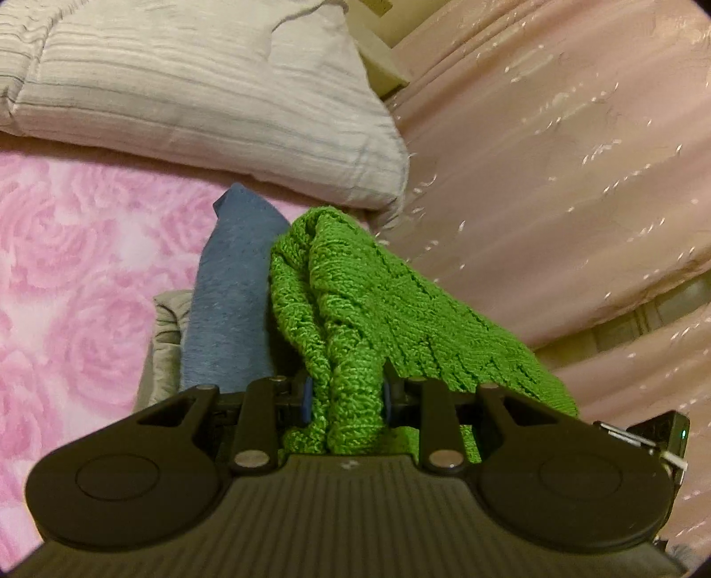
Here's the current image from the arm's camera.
Find the real distance, not the image one, between the spot at pixel <129, 402> and the spot at pixel <129, 347>.
(A) 0.025 meters (B) 0.075 meters (C) 0.044 meters
C
Depth to the spot at pixel <445, 80>, please.
(A) 0.605 meters (B) 1.706 meters (C) 1.016 meters
C
distance from camera to the spot at pixel <118, 334>?
(A) 0.215 meters (B) 0.145 meters
A
Which is at a greater distance from the camera, the spot at pixel <129, 347> or the spot at pixel <252, 166>?
(A) the spot at pixel <252, 166> (B) the spot at pixel <129, 347>
A
Based on this photo, what's the distance between the spot at pixel <351, 404> and the spot at pixel <445, 80>?
(A) 2.537 meters (B) 0.304 meters (C) 1.251 meters (D) 0.617 meters
C
Can you tell how far the spot at pixel <85, 202> is from the camera?
(A) 0.057 meters (B) 0.228 meters (C) 0.455 meters (D) 0.115 meters
B
Give me the direct distance from the spot at pixel <118, 334> to the spot at pixel <85, 202>.
(A) 0.713 meters (B) 0.131 meters (C) 0.231 meters (D) 0.406 meters
B
